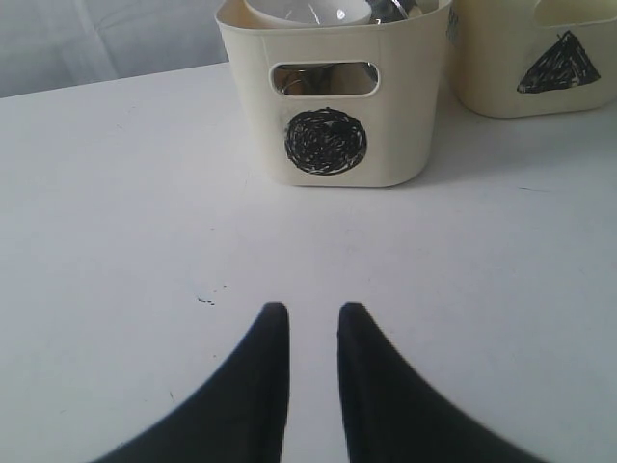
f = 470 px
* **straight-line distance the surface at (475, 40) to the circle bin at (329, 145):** 18cm
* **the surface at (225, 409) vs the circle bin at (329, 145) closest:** The surface at (225, 409)
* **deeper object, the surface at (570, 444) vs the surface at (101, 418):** The surface at (101, 418)
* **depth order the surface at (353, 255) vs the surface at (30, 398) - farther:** The surface at (353, 255)
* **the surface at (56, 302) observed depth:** 35cm
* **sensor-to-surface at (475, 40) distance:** 44cm
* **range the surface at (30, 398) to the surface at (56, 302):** 8cm
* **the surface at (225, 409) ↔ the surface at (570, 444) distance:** 23cm
